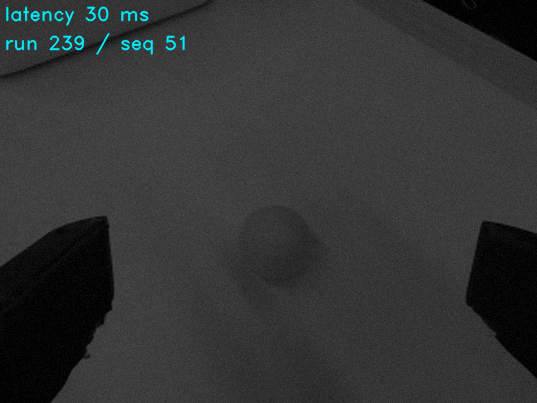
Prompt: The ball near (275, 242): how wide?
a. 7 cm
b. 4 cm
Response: b

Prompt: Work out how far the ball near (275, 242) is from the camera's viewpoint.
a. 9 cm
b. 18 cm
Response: b

